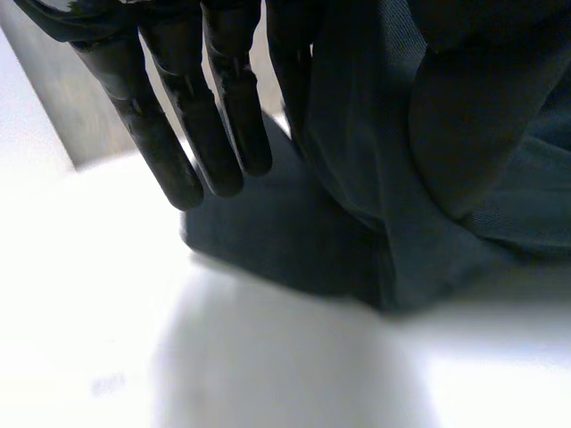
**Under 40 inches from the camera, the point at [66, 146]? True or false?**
true

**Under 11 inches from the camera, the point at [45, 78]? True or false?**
false

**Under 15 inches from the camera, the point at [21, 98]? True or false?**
false

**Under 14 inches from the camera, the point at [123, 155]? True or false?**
false

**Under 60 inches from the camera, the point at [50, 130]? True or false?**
true

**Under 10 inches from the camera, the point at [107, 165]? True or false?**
false

